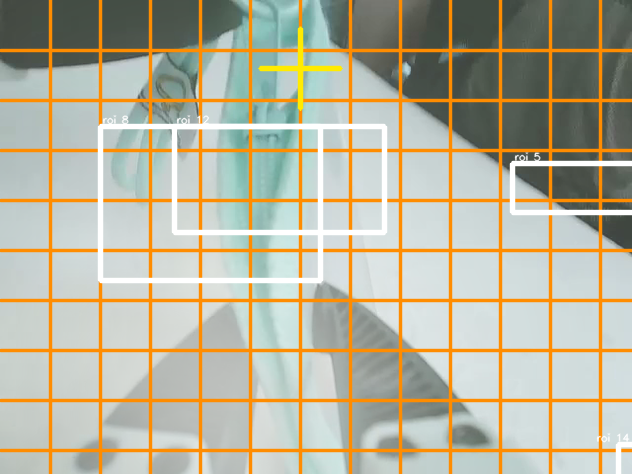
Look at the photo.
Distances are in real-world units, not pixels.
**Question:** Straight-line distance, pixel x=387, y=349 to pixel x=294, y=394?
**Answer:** 0.031 m

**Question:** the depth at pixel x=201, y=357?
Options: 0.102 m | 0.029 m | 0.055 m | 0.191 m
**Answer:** 0.102 m

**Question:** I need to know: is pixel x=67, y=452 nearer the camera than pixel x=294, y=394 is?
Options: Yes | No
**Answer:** Yes

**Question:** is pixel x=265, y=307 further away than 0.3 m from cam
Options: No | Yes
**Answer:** No

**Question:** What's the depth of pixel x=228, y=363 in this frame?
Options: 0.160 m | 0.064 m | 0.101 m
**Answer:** 0.101 m

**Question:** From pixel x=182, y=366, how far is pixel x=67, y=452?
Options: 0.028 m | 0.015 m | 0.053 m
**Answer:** 0.028 m

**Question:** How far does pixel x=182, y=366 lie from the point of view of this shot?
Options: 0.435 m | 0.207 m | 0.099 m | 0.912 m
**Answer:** 0.099 m

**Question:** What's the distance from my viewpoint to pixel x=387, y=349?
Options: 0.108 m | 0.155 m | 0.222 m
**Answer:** 0.108 m

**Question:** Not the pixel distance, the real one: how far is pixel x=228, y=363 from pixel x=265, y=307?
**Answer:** 0.018 m

